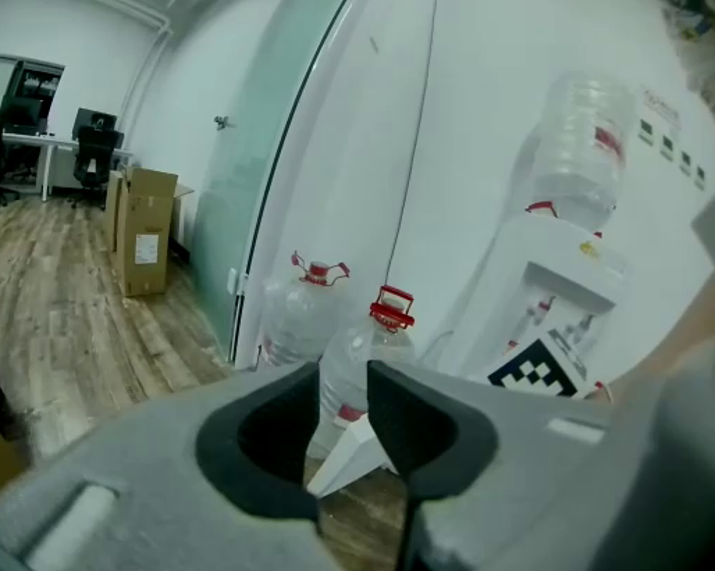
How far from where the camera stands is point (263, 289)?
649 millimetres

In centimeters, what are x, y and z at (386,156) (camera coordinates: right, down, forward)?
(10.8, -46.7, 67.1)

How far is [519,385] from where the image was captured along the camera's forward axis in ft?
0.437

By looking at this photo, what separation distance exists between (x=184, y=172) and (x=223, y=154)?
755 mm

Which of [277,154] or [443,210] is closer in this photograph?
[277,154]

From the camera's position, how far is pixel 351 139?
2.306 ft

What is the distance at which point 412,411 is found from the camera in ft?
0.223

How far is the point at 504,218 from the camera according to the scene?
1.886 ft

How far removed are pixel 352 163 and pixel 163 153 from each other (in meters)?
2.158

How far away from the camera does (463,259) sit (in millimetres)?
646

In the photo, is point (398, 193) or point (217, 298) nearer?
point (398, 193)

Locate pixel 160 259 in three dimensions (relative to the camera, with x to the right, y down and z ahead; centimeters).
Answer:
(-104.5, -11.4, 85.0)

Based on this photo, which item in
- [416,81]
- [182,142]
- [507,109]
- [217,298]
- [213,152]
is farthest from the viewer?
[182,142]

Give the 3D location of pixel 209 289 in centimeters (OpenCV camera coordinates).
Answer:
(-73.0, 3.5, 90.4)

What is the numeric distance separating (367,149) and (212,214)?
842mm

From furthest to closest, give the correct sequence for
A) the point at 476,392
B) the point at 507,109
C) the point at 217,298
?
the point at 217,298 > the point at 507,109 > the point at 476,392

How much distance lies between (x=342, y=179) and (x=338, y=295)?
1.462 ft

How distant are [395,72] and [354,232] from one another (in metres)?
0.687

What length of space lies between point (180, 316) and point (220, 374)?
0.437 meters

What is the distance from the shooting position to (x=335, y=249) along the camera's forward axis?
80.6 cm

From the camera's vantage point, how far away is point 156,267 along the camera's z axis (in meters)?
0.844

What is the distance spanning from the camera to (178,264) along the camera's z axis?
1271 millimetres

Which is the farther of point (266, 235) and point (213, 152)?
point (213, 152)
